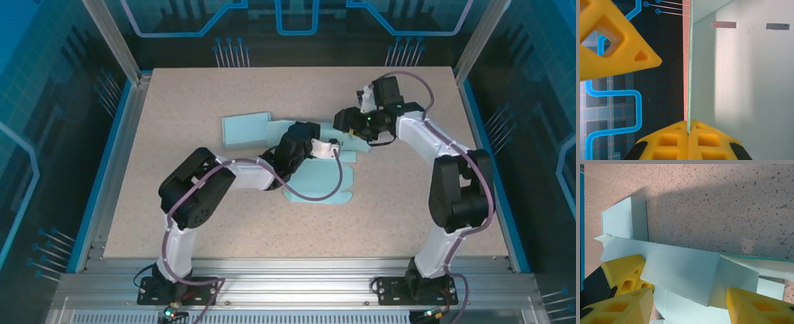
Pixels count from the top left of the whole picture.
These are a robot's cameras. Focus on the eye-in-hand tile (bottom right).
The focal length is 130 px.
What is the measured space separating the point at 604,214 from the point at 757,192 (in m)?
0.362

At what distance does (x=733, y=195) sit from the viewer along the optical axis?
7.42 inches

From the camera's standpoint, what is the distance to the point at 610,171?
413mm

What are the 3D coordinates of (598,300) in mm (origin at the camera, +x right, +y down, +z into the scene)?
(-75, 47, 109)

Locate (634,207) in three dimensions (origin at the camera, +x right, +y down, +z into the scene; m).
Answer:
(-0.113, -0.082, 0.280)

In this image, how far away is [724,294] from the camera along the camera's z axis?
0.315 ft

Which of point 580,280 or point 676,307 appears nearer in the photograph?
point 676,307

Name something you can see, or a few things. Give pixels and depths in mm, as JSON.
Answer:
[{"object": "box", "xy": [680, 267], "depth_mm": 108}]

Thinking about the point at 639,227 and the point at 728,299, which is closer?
the point at 728,299

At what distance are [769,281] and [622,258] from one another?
17.5 centimetres

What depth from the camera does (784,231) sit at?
15.4 centimetres

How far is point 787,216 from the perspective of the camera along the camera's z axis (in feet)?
0.500

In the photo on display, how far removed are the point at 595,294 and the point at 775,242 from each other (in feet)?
0.657

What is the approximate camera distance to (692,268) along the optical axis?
0.336ft

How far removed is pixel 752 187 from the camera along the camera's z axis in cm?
17.4

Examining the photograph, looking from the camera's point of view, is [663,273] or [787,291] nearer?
[663,273]

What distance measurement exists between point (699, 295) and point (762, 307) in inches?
1.55

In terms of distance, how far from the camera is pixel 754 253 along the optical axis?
0.572 feet
